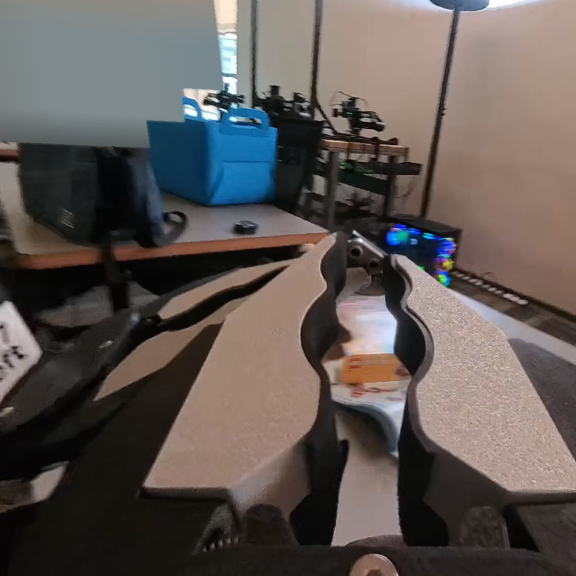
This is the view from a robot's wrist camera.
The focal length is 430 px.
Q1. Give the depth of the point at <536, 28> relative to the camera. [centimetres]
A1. 246.7 cm

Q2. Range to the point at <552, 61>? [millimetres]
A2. 2412 mm

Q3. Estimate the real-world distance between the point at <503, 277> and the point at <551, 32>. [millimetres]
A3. 1617 mm

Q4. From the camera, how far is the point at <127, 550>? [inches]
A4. 2.4 in

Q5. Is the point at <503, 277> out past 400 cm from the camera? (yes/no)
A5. no

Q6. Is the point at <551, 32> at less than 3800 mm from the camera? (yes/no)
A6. yes

